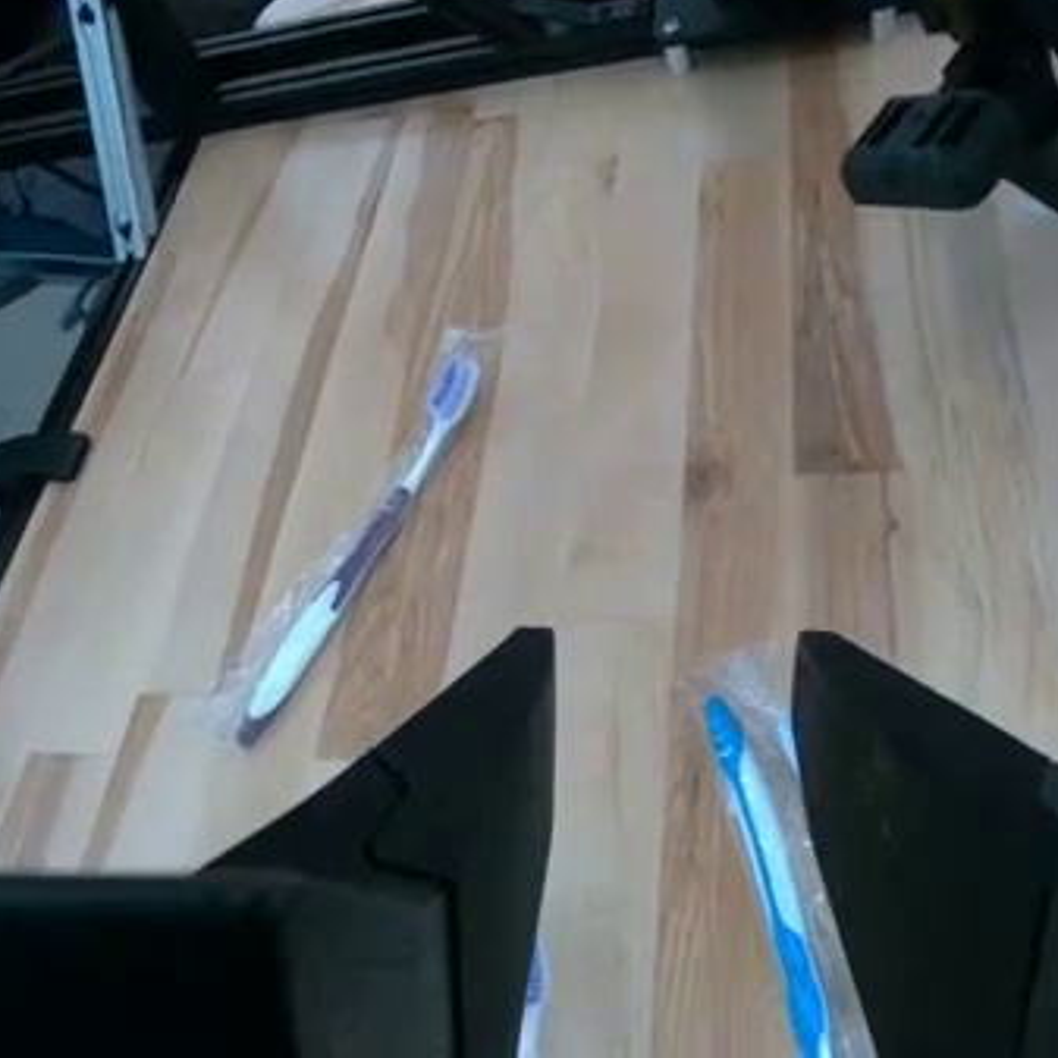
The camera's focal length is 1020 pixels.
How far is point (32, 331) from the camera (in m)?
0.588
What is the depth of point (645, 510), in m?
0.404
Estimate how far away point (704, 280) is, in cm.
46.4
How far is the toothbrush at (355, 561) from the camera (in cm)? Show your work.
True size: about 18.4 cm
Endpoints: (249, 745), (472, 359)
Size in pixels = sqrt((472 - 249)^2 + (745 - 359)^2) = 446 px
Depth = focal length * true size / size in pixels = 1020 * 18.4 / 446 = 42.1 cm
